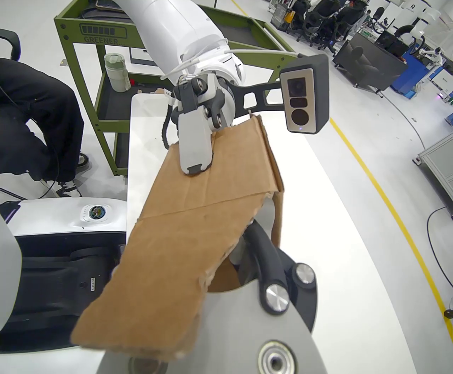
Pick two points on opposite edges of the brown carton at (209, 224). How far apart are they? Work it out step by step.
Physical size ≈ 13.1 cm
Edges: (139, 356), (262, 125)
Size in the image = sqrt((262 - 139)^2 + (356 - 125)^2) = 262 px
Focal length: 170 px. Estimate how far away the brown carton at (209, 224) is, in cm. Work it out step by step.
Depth = focal length * physical size / size in the image = 170 * 13.1 / 262 = 8.5 cm
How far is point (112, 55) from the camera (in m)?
0.65
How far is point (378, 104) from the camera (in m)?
2.79
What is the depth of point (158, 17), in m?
0.23
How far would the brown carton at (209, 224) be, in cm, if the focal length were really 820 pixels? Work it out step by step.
Depth = focal length * physical size / size in the image = 820 * 13.1 / 262 = 41.0 cm
